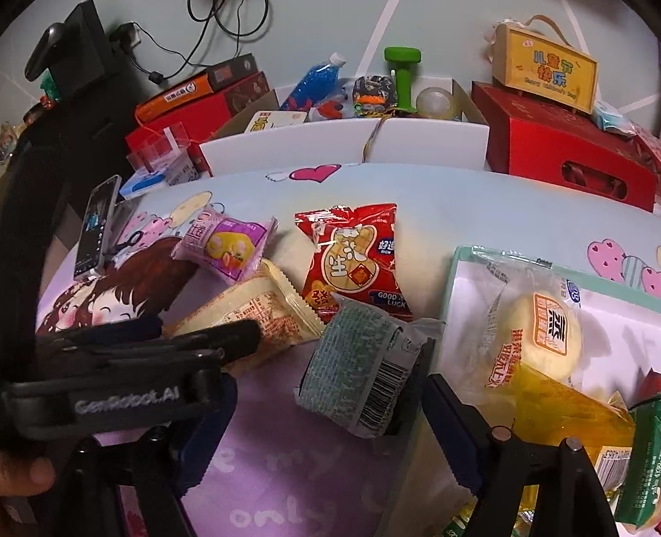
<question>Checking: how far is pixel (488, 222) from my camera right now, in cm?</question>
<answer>21.9 centimeters</answer>
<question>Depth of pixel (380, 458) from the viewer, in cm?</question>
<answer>12.0 centimeters</answer>
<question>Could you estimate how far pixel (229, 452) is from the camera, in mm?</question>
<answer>132 millimeters</answer>
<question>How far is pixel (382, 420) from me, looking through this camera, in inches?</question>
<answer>4.4 inches</answer>
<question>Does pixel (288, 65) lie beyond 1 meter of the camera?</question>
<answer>no</answer>
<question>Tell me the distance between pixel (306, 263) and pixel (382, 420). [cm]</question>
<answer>13.5 centimeters</answer>
